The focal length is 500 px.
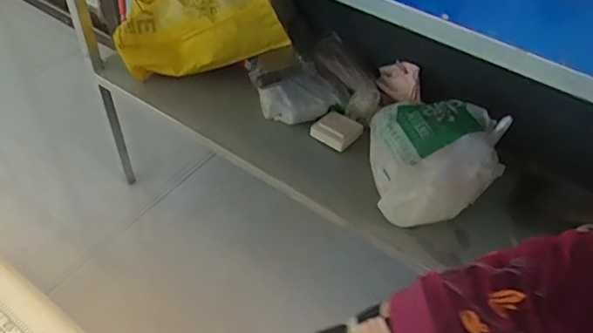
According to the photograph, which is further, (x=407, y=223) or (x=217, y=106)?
(x=217, y=106)

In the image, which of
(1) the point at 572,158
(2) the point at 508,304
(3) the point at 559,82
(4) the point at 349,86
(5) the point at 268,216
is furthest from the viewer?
(5) the point at 268,216

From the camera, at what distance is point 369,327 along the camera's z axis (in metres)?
0.33

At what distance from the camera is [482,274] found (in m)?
0.32

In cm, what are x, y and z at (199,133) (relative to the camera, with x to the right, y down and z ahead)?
(-21.9, -7.4, 112.1)

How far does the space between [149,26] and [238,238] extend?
67.0 cm

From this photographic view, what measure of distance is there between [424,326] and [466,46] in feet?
1.35

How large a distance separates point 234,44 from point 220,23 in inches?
2.19

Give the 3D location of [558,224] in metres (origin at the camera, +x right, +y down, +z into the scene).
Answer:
(0.518, 0.115, 0.983)

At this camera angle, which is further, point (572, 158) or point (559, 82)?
point (572, 158)

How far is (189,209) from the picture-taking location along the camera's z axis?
1.54 metres

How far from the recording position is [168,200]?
5.127ft

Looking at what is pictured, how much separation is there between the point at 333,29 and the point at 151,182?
0.74 metres

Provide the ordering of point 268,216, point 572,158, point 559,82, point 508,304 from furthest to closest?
1. point 268,216
2. point 572,158
3. point 559,82
4. point 508,304

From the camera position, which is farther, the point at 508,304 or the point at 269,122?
the point at 269,122

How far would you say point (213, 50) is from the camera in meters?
1.15

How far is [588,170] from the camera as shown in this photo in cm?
105.3

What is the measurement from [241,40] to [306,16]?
228 mm

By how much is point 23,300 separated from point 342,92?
87.8cm

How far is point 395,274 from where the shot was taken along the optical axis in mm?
1011

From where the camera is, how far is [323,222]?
1050mm

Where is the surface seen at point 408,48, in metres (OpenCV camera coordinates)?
(0.243, -0.257, 1.080)

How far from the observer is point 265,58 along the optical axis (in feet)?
3.96
